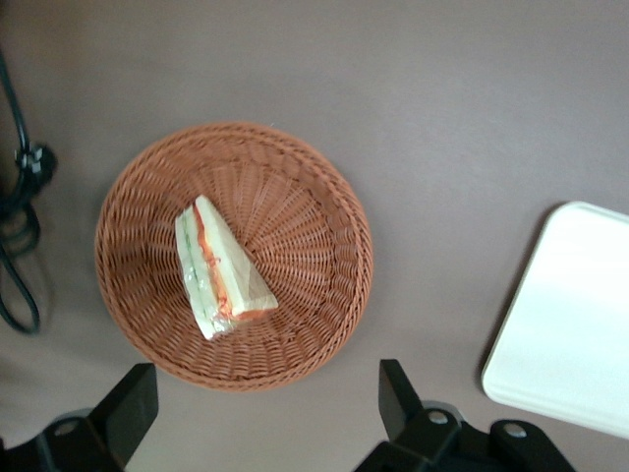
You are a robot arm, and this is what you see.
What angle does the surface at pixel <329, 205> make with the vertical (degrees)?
about 27 deg
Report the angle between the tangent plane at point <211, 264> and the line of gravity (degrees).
about 49 deg
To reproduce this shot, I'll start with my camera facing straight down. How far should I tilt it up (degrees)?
about 11 deg
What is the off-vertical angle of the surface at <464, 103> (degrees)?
about 90 deg
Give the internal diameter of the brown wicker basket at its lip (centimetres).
about 27.3 centimetres
